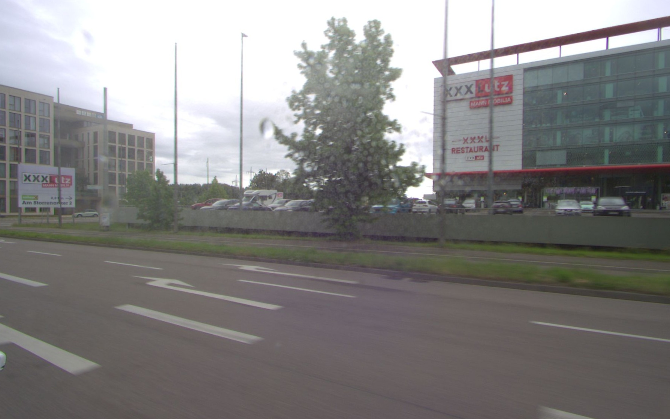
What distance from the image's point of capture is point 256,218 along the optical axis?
26.5 meters

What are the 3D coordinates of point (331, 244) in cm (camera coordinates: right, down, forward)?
(-18, 140, 1557)

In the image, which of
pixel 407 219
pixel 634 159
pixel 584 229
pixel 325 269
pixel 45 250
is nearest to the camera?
pixel 325 269

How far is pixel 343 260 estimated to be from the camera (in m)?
10.6

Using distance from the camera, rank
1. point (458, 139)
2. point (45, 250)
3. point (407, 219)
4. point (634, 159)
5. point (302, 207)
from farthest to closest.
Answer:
point (458, 139)
point (634, 159)
point (302, 207)
point (407, 219)
point (45, 250)

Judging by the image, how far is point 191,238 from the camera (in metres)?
18.7

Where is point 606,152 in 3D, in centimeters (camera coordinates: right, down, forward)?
(4327, -873, 5929)

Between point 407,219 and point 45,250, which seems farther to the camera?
point 407,219

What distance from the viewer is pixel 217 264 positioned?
10919mm

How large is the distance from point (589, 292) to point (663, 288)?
1.18 m

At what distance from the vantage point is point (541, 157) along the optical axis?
63971mm

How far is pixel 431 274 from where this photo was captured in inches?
355

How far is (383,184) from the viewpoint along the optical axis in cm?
1642

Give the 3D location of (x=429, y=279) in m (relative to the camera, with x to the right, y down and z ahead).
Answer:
(2.28, 1.62, 8.91)

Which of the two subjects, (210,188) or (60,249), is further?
(210,188)

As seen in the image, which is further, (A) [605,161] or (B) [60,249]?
(A) [605,161]

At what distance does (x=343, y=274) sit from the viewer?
9.46m

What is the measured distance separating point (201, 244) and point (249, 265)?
493 cm

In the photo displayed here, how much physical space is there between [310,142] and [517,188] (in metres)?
60.4

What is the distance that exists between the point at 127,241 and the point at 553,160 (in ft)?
218

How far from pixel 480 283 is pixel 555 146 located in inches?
2565

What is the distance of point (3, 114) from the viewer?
7699 centimetres

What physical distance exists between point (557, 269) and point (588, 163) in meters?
63.7
